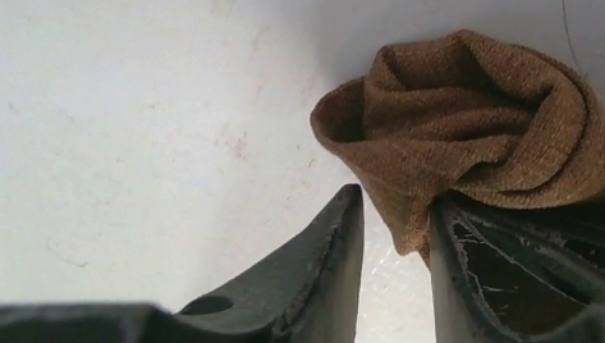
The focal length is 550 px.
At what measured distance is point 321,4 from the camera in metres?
0.142

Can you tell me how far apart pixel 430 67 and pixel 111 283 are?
16.3 centimetres

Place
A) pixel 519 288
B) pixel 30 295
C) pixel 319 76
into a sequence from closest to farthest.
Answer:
pixel 519 288 < pixel 319 76 < pixel 30 295

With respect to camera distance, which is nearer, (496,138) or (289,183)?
(496,138)

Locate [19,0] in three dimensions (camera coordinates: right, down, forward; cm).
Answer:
(-7.3, -4.5, 15.6)

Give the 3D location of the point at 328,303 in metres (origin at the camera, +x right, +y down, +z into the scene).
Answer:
(0.004, 0.019, 0.082)

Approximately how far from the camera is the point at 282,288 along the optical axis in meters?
0.086

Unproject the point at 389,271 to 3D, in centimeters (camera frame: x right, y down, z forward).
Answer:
(3.4, 3.8, 21.0)

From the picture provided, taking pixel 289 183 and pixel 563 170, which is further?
pixel 289 183

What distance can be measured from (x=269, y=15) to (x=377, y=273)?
110mm

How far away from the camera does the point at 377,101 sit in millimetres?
138

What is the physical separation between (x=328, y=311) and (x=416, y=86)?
0.078m

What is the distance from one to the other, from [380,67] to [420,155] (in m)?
0.030

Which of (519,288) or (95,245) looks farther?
(95,245)

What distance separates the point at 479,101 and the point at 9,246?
186 millimetres

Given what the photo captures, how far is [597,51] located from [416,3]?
0.170ft

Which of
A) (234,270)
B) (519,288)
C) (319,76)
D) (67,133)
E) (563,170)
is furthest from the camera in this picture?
(234,270)

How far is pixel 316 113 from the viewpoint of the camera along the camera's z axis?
0.470ft

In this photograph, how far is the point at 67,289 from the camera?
243 mm

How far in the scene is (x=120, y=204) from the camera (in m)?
0.204

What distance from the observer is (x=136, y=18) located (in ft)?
0.504

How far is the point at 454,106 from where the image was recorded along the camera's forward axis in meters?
0.130

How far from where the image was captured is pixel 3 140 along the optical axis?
19.1 centimetres
